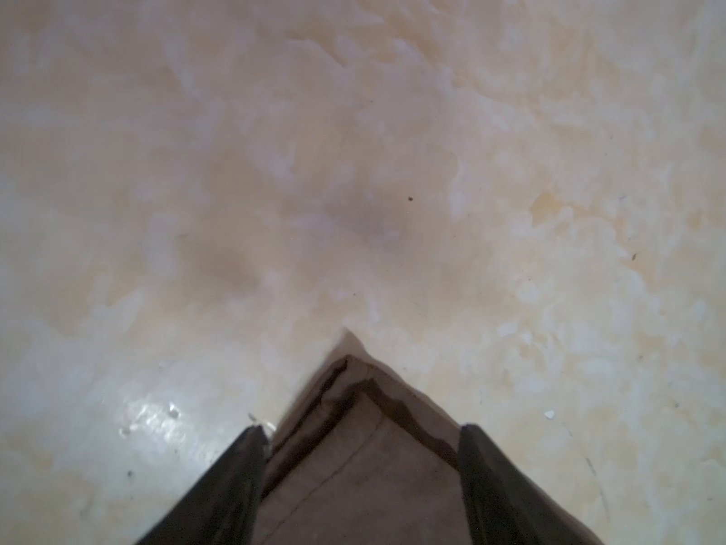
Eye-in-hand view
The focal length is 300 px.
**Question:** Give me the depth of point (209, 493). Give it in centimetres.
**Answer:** Around 6.7 cm

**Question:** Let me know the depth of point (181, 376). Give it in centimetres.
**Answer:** Around 13.2 cm

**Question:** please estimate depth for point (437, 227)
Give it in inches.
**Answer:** Around 6.1 in

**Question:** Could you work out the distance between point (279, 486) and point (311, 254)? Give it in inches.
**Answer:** Around 4.0 in

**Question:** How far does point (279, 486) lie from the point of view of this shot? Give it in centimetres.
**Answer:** Around 14.2 cm

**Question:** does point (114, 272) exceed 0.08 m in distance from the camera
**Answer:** Yep

